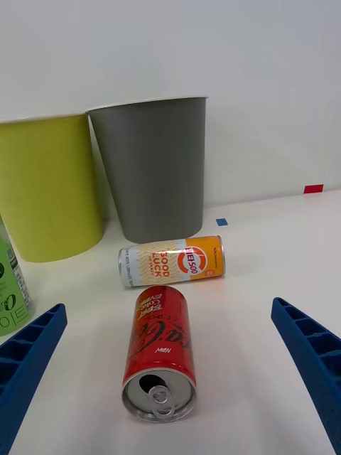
The actual length of the red can is close to 0.109 m.
Comparing the gray bin near column 151, row 177 and the red can, the smaller distance from the camera belongs to the red can.
Measured across, the red can comes to 0.048 m.
The light green bin near column 49, row 188 appears at a camera distance of 0.431 m.
The range from the camera to the green bottle is 0.306 m.
